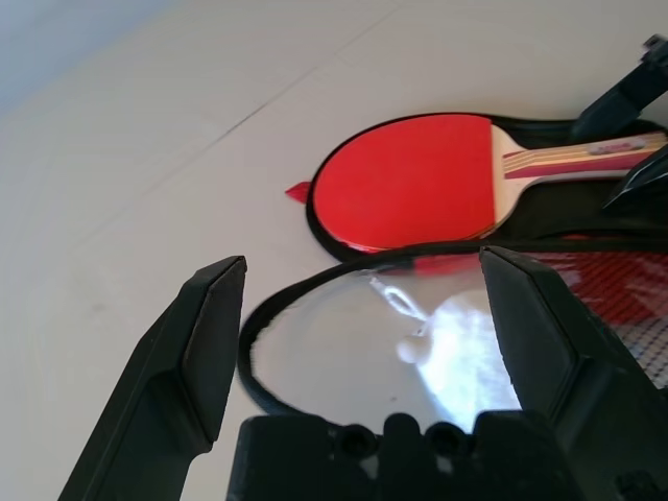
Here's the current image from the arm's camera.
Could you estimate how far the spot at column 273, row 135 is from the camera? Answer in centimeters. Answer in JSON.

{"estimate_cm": 44.5}

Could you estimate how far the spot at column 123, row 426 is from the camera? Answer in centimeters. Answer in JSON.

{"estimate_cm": 6.7}

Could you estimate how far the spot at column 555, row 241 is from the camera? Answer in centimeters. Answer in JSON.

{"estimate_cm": 24.8}

